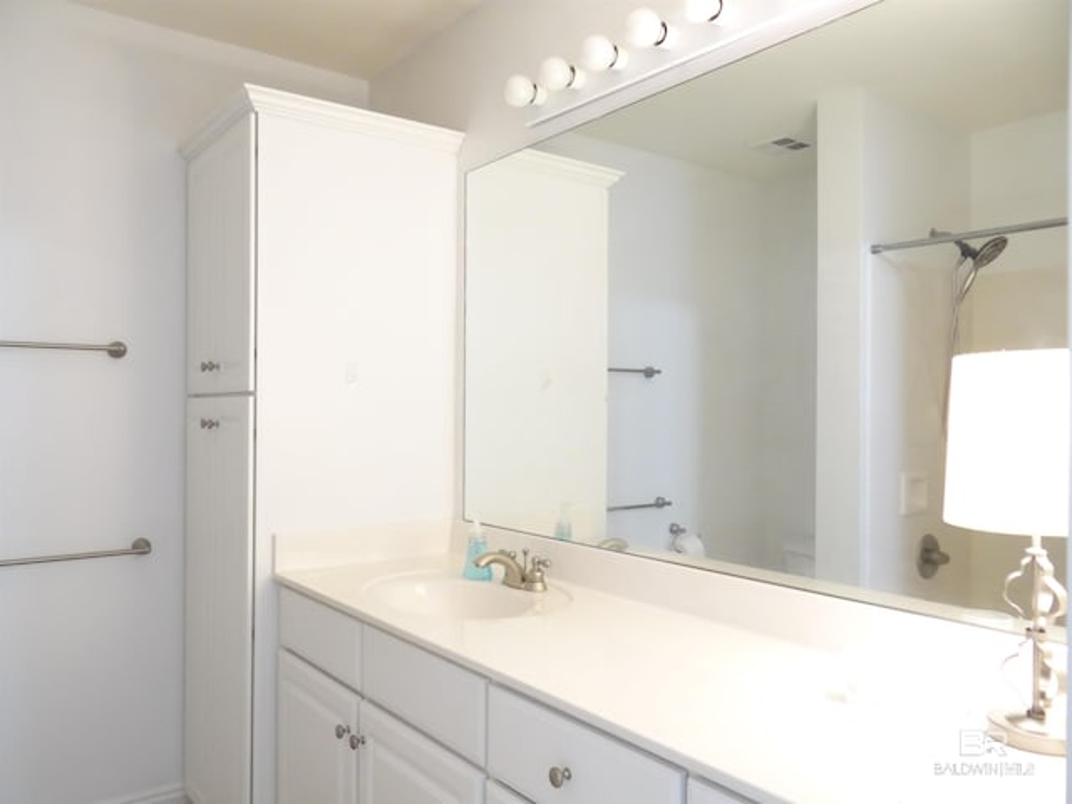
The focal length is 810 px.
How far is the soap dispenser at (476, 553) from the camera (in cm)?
209.4
